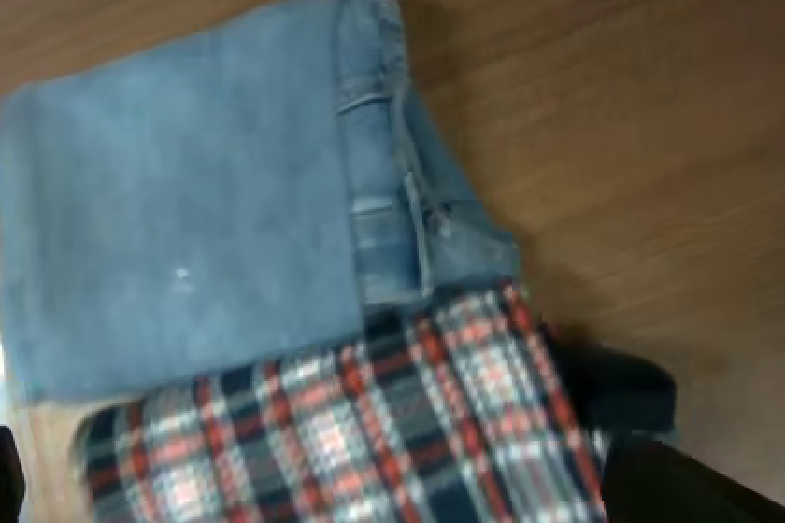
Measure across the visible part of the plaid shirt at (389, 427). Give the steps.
Actual size ≈ 22.4 cm
Edges: (83, 427), (578, 427)
Size in the image = 578 - 83 = 495 px
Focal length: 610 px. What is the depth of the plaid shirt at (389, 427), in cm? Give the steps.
Depth = focal length · actual size / size in the image = 610 · 22.4 / 495 = 27.6 cm
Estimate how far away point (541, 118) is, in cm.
29.8
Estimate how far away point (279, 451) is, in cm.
26.6
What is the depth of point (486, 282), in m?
0.263
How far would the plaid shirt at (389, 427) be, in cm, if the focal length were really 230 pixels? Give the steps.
Depth = focal length · actual size / size in the image = 230 · 22.4 / 495 = 10.4 cm
